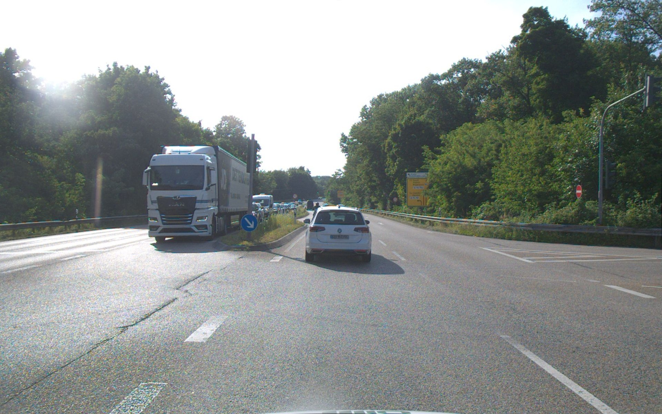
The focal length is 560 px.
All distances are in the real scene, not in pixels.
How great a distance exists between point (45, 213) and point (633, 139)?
119 feet

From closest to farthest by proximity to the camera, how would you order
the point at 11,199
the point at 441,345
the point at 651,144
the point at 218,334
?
the point at 441,345 < the point at 218,334 < the point at 651,144 < the point at 11,199

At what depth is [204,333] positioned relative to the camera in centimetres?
644

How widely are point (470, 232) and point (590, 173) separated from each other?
6.96 metres

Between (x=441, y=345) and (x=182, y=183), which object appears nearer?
(x=441, y=345)

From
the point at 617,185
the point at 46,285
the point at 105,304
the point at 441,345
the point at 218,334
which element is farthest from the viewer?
the point at 617,185

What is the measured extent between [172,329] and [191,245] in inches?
561

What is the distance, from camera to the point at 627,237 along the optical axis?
24220 mm

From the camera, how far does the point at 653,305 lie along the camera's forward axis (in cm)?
909

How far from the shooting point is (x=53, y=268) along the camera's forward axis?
44.7 feet

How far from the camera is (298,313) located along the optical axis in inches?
312

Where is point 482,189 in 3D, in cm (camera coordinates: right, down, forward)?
(1098, -101, 4186)

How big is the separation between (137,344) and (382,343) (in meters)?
2.65

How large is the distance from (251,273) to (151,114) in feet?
157

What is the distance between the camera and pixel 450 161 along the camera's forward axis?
1778 inches

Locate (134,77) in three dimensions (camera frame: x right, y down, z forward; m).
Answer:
(-20.69, -12.35, 57.10)

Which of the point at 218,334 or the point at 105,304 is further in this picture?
the point at 105,304

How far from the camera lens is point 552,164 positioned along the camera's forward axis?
31415 millimetres

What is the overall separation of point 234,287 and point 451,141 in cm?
5342

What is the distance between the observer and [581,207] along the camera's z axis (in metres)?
26.1

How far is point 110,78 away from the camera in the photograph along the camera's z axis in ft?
229

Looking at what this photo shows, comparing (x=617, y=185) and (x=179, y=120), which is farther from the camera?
(x=179, y=120)

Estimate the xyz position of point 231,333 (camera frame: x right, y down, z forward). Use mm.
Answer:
(-1220, 1440, 6506)
